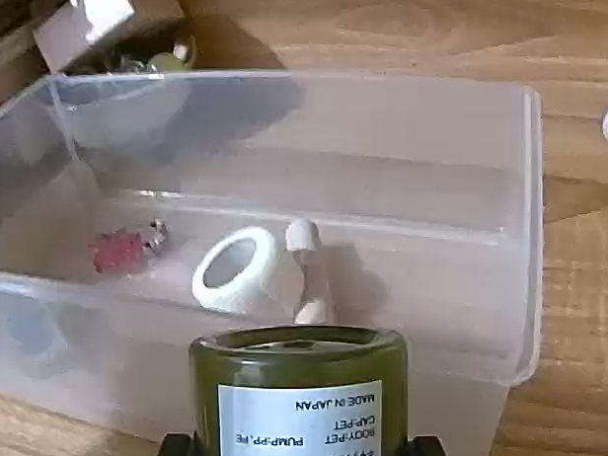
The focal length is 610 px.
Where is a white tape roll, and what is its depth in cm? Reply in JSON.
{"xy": [244, 278], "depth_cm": 22.0}
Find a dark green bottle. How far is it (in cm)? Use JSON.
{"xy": [298, 408], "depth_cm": 9.7}
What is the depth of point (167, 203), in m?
0.331
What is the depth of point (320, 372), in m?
0.098
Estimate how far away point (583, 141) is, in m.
0.345
